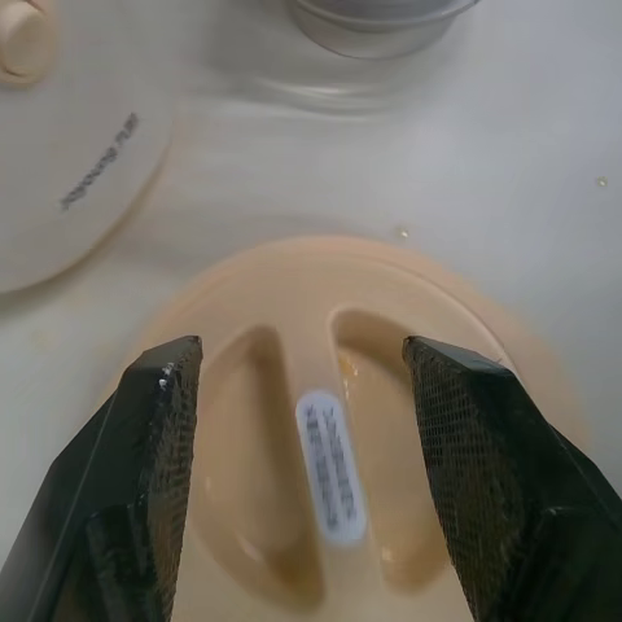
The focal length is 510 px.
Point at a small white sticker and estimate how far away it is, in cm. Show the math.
Location: (320, 415)
Edges: (315, 391), (348, 546)
Apparent span = sqrt((348 - 315)^2 + (546 - 391)^2) = 158 px
Physical span: about 3.9 cm
Distance = focal length * physical span / apparent span = 510 * 3.9 / 158 = 12.6 cm
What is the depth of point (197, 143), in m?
0.197
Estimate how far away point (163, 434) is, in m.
0.070
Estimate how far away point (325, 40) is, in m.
0.203
